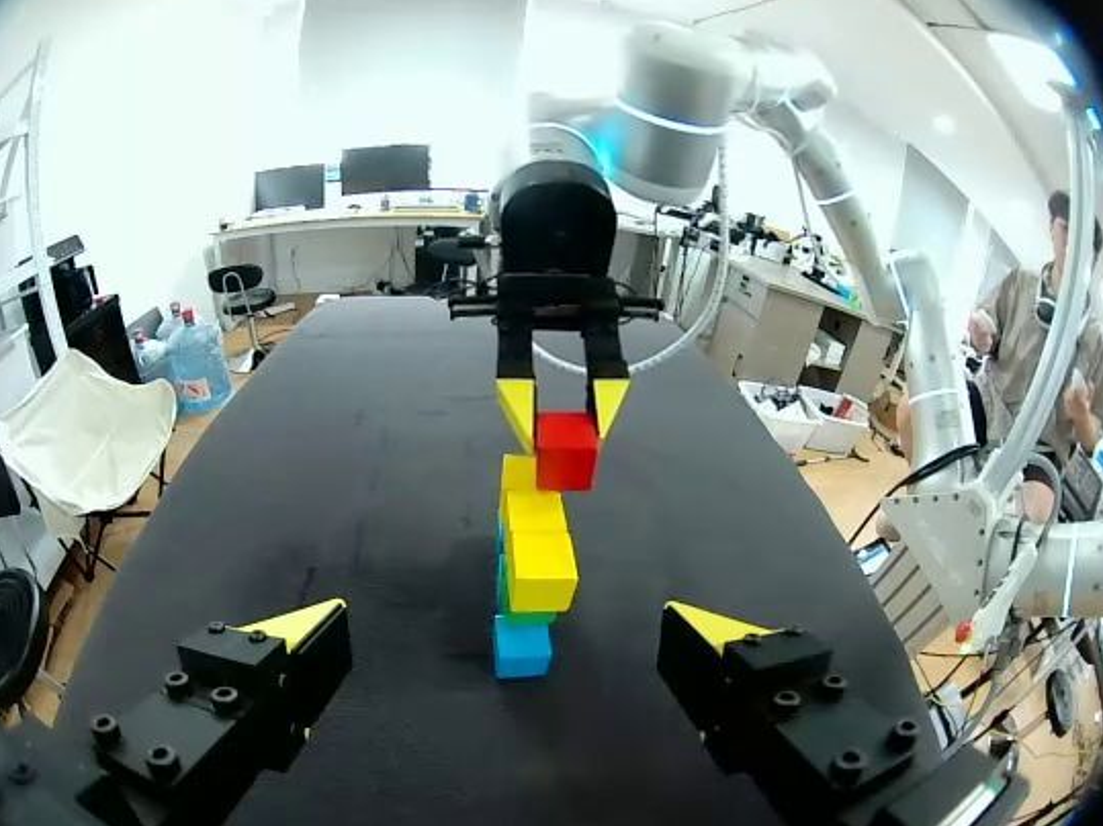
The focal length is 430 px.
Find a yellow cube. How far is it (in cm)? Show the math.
Pixel: (539, 559)
Edges: (542, 532), (542, 610)
Size in the image = 610 - 532 = 78 px
Real size: about 4.0 cm
Depth = focal length * real size / size in the image = 430 * 4.0 / 78 = 22.1 cm
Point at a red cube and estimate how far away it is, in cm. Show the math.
Pixel: (567, 432)
Edges: (566, 414), (566, 489)
Size in the image = 489 - 414 = 75 px
Real size: about 4.0 cm
Depth = focal length * real size / size in the image = 430 * 4.0 / 75 = 22.9 cm
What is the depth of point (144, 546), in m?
0.272
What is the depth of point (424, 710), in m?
0.218
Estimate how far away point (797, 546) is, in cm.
33.3
